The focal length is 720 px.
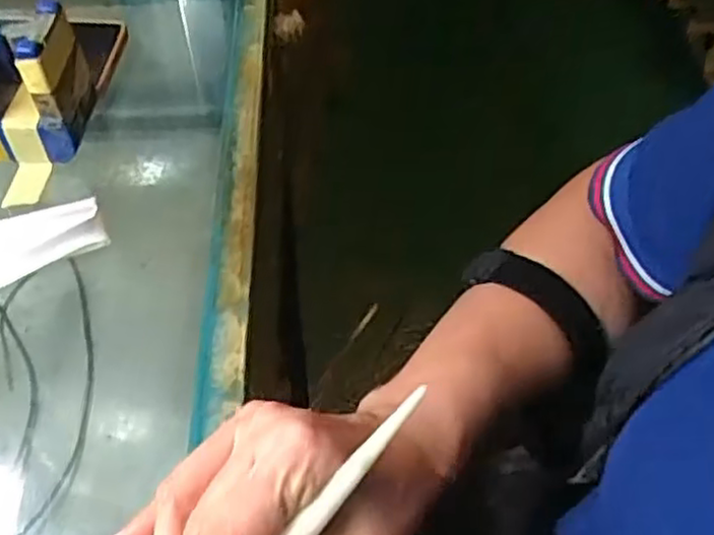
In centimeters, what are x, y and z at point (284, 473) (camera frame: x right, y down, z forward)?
(-2.4, 6.9, 24.1)

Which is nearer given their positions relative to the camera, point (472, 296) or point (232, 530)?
point (232, 530)

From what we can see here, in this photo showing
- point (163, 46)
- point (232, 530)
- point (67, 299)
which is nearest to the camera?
point (232, 530)

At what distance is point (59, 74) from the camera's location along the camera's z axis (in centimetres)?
35.9

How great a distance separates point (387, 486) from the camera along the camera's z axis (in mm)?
271

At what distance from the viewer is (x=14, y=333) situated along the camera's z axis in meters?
0.53

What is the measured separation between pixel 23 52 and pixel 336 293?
102.5cm

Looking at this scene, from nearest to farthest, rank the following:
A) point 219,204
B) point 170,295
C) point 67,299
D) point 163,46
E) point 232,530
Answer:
point 232,530
point 219,204
point 67,299
point 163,46
point 170,295

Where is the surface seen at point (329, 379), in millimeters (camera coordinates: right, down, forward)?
(-48, 189, 1233)

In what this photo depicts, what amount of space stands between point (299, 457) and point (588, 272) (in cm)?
19.9

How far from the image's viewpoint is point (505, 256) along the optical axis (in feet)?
1.24

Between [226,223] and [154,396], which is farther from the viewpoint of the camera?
[154,396]

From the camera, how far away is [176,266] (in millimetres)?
727

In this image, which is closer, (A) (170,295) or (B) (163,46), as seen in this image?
(B) (163,46)

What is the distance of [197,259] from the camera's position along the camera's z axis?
2.389 ft

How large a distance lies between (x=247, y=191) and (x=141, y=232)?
0.34m

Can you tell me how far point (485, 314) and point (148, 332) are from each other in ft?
1.53

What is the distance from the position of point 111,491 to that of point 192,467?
0.50 m

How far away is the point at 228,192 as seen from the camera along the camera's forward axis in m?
0.40

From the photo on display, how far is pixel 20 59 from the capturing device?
344mm

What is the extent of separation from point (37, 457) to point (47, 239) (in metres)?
0.23

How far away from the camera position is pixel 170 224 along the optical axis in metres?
0.70

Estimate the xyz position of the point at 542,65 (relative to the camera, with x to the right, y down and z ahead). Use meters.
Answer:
(0.445, -0.490, 1.797)
